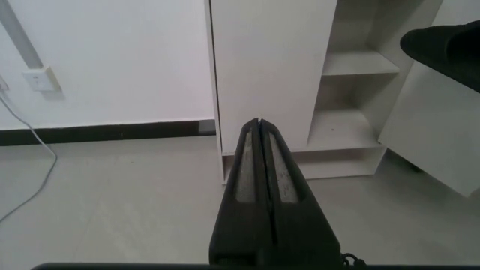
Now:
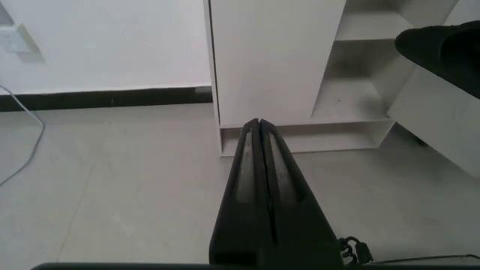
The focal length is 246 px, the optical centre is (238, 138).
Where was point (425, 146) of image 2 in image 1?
[420, 173]
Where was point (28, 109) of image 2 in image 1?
[44, 143]
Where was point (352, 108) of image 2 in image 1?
[345, 136]
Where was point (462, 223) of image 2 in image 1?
[464, 247]
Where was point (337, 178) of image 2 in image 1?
[336, 204]
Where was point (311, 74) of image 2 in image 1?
[304, 104]
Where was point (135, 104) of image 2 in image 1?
[143, 137]
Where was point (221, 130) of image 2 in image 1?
[223, 157]
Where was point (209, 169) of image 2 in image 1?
[212, 197]
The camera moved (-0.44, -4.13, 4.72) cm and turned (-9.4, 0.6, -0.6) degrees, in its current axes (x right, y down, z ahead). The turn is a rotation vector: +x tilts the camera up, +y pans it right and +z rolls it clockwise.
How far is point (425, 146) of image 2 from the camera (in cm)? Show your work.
In image 1: (420, 173)
Lens distortion: small
Without the rotation = (420, 173) rotated by (9.4, -0.6, 0.6) degrees = (414, 134)
Disparity in y = 134 - 146 = -12 px
Pixels from centre = 134 - 138 = -4 px
Depth = (focal length * move down - pixels from centre * move ahead) / disparity = (246 * (-4.13) - (-4) * 4.72) / (-12) = (-1015.98 - (-18.88)) / (-12) = -997.1 / (-12) = 83.1 cm
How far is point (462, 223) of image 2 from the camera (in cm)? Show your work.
In image 1: (464, 247)
Lens distortion: small
Without the rotation = (464, 247) rotated by (9.4, -0.6, 0.6) degrees = (446, 203)
Disparity in y = 203 - 223 = -20 px
Pixels from centre = 203 - 138 = 65 px
Depth = (focal length * move down - pixels from centre * move ahead) / disparity = (246 * (-4.13) - 65 * 4.72) / (-20) = (-1015.98 - 306.8) / (-20) = -1322.78 / (-20) = 66.1 cm
